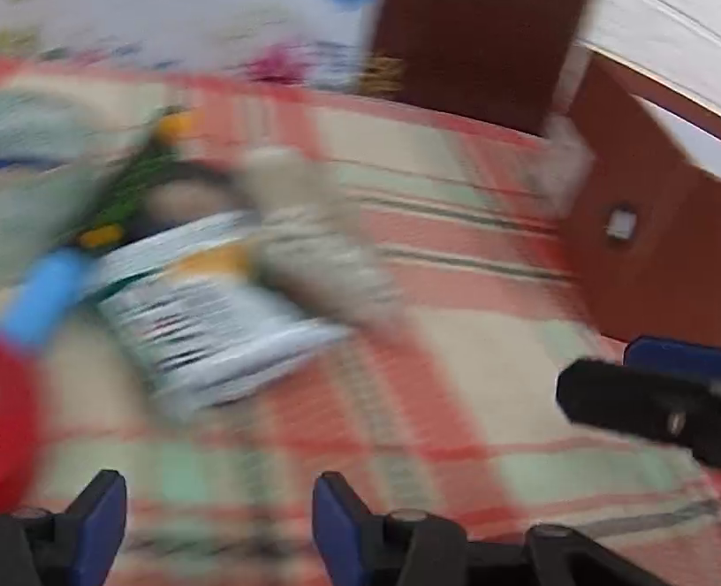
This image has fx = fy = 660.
1. Please verify whether the lens is less than 7.3 inches from the surface at (299, 100).
no
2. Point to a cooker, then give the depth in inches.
I can't tell, because I don't see any cooker.
